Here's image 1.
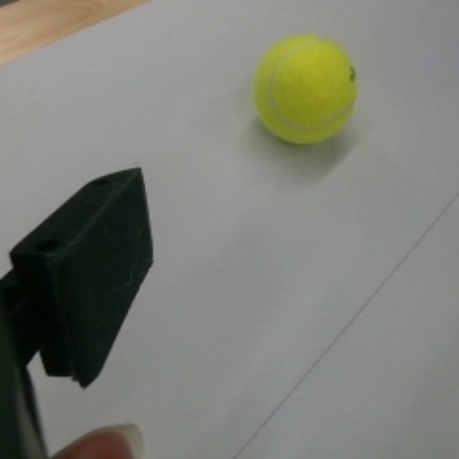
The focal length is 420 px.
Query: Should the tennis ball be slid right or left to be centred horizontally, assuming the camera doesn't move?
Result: Left.
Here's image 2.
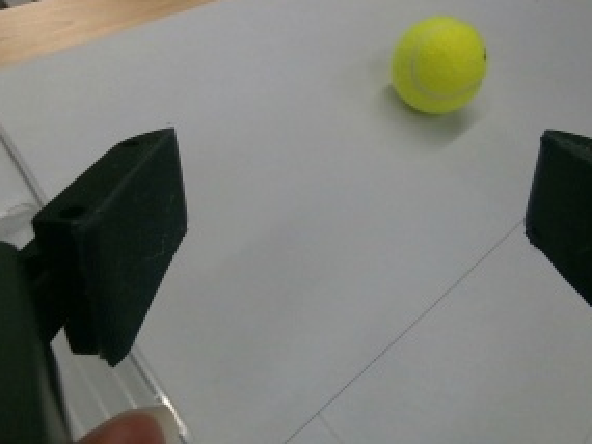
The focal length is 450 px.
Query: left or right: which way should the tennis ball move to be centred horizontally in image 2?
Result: Left.
